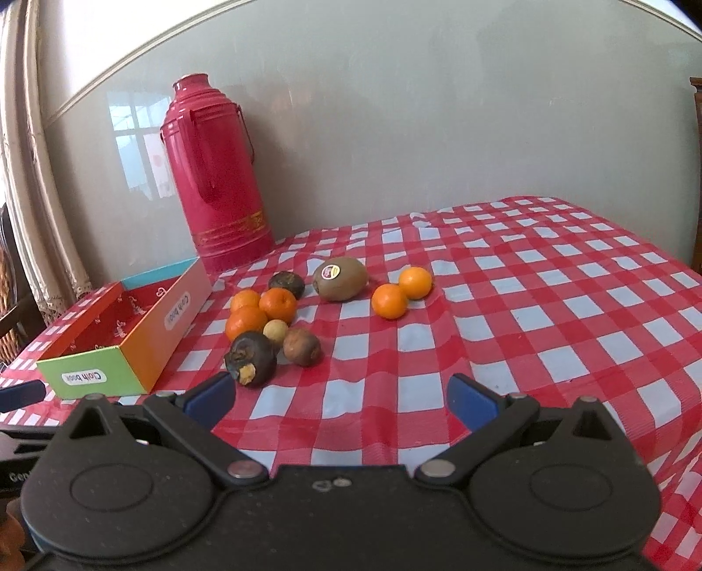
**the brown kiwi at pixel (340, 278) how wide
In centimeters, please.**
5.6 centimeters.

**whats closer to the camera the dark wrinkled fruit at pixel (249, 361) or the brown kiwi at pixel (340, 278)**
The dark wrinkled fruit.

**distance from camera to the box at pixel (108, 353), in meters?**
0.237 meters.

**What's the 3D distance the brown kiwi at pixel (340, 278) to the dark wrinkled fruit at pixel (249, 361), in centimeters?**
12.9 centimeters.

